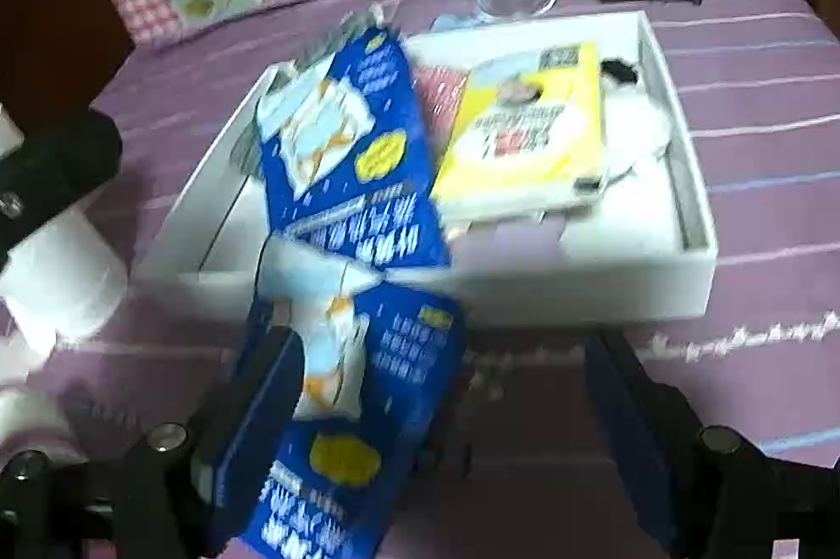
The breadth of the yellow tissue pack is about 6 cm.
